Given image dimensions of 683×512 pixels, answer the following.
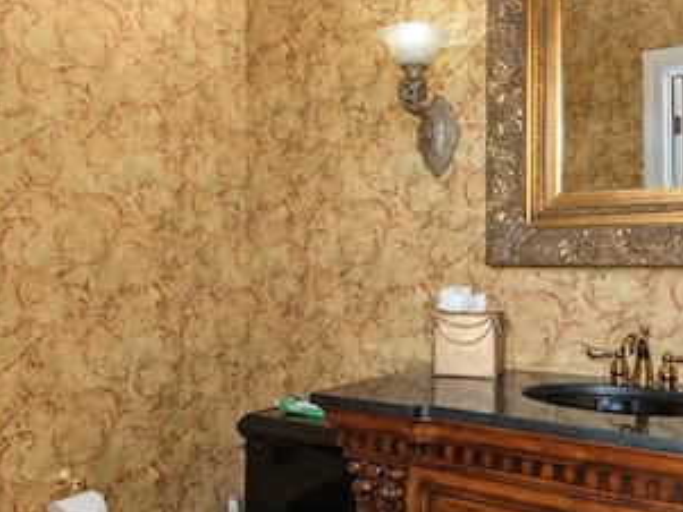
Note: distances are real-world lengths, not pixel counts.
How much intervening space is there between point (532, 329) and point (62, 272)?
136cm

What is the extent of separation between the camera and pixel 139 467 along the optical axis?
219 centimetres

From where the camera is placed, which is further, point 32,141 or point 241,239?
point 241,239

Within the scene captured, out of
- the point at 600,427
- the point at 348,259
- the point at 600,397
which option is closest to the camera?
the point at 600,427

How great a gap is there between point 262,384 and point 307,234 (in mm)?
580

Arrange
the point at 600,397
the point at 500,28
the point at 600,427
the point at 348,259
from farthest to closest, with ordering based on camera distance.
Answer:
1. the point at 348,259
2. the point at 500,28
3. the point at 600,397
4. the point at 600,427

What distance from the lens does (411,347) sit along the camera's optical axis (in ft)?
6.69

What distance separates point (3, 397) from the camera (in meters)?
1.89

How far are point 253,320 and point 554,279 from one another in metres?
1.18

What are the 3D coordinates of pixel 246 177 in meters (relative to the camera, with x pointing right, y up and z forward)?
(-0.34, 0.29, 2.54)

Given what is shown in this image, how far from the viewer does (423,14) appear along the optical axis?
205 cm

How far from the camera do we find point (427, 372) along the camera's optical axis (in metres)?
1.83

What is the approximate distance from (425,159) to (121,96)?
38.3 inches

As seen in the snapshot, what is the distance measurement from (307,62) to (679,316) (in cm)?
149

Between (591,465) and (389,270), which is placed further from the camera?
(389,270)

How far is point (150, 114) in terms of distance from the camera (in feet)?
7.40

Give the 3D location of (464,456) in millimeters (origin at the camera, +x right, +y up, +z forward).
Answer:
(259, -419, 1345)

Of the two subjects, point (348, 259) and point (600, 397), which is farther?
point (348, 259)

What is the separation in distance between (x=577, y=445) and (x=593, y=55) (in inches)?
41.4

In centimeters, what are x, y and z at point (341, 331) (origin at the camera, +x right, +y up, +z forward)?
(1, -26, 221)

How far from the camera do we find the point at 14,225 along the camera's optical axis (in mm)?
1917

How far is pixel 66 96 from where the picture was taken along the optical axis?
6.70 feet

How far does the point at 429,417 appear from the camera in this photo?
1.36 metres
